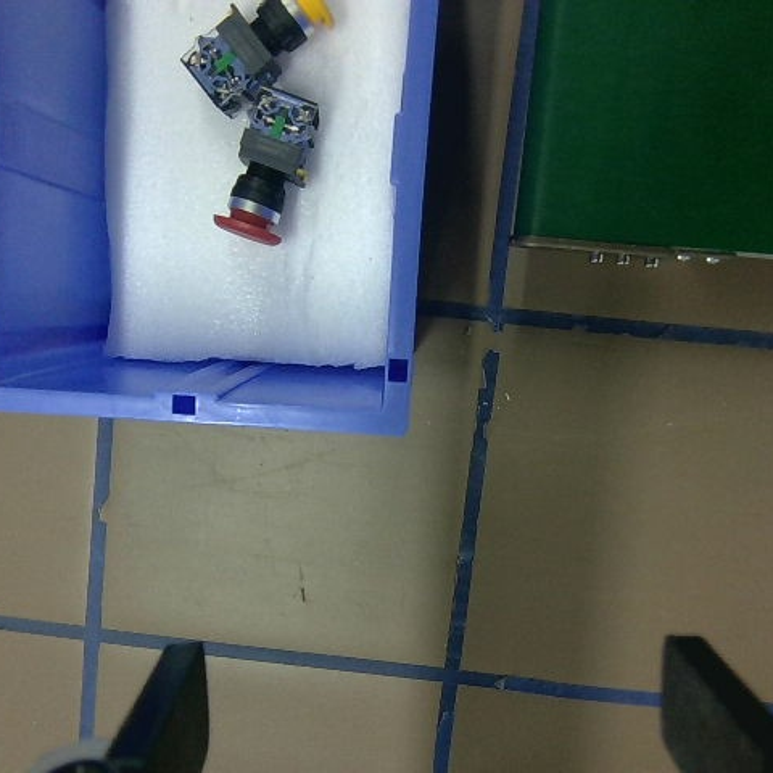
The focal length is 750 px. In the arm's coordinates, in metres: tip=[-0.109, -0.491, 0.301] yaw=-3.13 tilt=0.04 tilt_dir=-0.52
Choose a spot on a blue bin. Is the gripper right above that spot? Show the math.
Blue bin: pixel (37, 229)
Going straight down, the gripper lands at: (413, 435)
Error right in the picture ≈ -0.183 m
Error up in the picture ≈ 0.121 m
Picture right, in the arm's axes = (cos(yaw), sin(yaw)) = (cos(-3.13), sin(-3.13)) = (-1.000, -0.012)
Picture up, in the arm's axes = (-sin(yaw), cos(yaw)) = (0.012, -1.000)
Move = error right · picture right + error up · picture up = -0.183 · (-1.000, -0.012) + 0.121 · (0.012, -1.000) = (0.184, -0.119) m
New position = tip + move = (-0.109, -0.491) + (0.184, -0.119) = (0.075, -0.610) m
Distance to move = √(0.184² + (-0.119)²) = 0.219 m
Lined up (within 0.02 m)? 0.219 ≥ 0.02, so no
